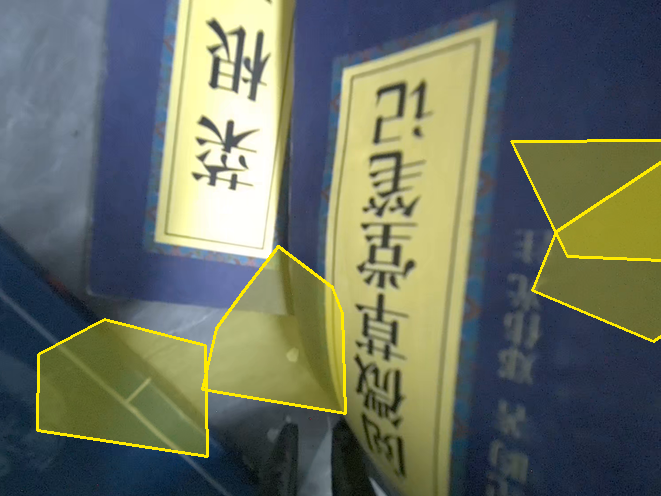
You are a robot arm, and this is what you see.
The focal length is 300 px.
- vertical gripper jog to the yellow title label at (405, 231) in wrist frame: Up: 7.1 centimetres.
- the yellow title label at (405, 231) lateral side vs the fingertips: Right.
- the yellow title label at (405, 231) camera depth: 4.9 centimetres.
